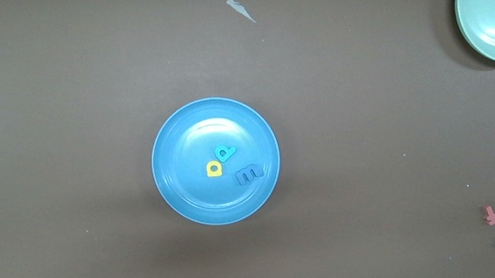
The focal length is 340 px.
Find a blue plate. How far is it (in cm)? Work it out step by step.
Position in the image: (215, 152)
Endpoints: (171, 116), (260, 206)
Size in the image = √((260 − 171)² + (206 − 116)²) = 127 px
Actual size ≈ 19.8 cm
Depth = focal length × actual size / size in the image = 340 × 19.8 / 127 = 53.0 cm
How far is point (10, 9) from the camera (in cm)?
51.1
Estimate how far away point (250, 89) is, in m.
0.535
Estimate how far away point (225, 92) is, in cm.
53.5
